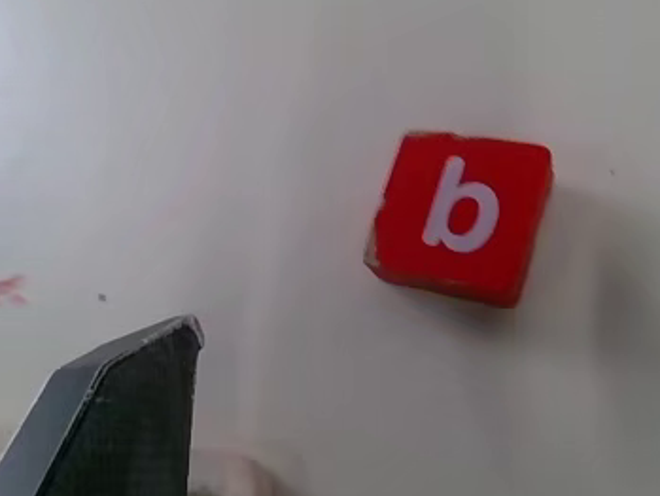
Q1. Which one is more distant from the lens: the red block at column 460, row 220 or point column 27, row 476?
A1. red block at column 460, row 220

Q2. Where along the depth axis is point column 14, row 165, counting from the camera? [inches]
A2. 7.6

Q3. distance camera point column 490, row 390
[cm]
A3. 13.3

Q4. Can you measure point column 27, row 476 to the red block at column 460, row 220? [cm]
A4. 8.7

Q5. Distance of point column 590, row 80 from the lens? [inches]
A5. 6.0

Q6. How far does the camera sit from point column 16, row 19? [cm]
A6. 21.8

